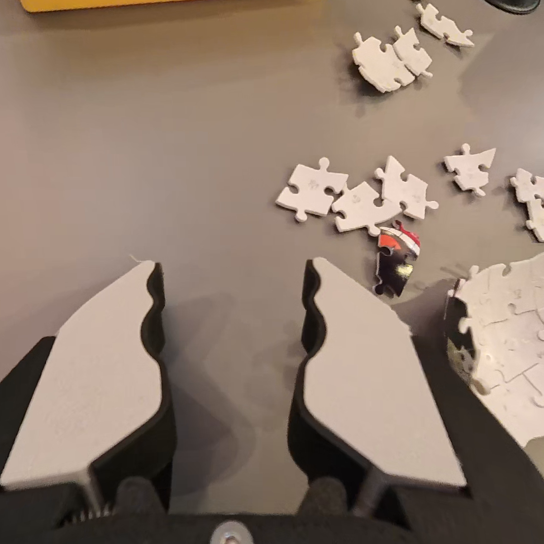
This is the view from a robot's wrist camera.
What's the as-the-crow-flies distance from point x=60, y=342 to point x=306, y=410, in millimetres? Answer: 60
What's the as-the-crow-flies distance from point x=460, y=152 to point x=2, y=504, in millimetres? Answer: 274
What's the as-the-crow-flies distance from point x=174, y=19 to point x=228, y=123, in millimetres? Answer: 69
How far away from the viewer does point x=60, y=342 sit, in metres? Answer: 0.082
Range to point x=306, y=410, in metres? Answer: 0.071
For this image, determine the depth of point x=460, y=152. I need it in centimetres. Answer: 24.7
